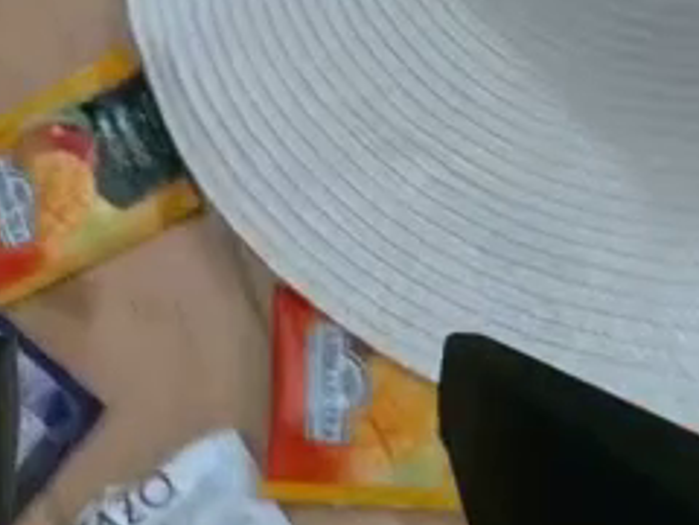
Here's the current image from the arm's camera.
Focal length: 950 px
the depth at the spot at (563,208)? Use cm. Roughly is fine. 28
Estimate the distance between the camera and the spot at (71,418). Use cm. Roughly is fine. 28
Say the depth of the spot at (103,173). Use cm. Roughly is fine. 31
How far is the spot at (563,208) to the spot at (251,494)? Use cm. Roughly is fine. 12
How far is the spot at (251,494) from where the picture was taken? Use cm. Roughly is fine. 27
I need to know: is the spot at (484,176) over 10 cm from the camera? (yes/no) yes
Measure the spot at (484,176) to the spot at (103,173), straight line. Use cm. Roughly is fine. 12
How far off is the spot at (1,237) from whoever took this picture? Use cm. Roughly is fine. 30
